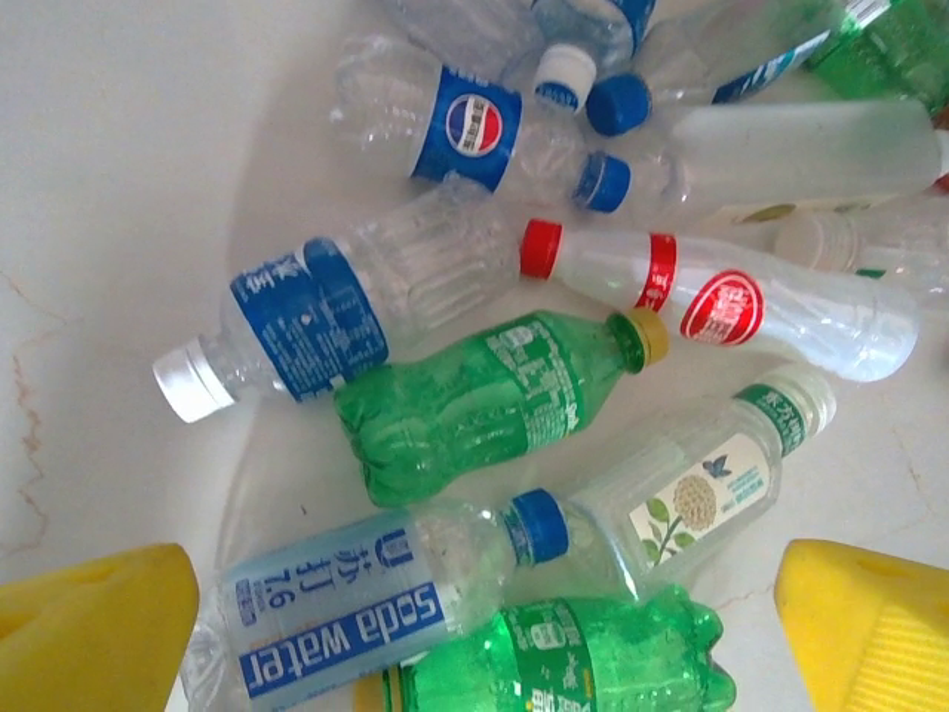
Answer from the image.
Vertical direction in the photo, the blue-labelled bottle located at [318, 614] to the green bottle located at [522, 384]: up.
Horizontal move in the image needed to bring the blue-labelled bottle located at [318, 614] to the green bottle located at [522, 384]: right.
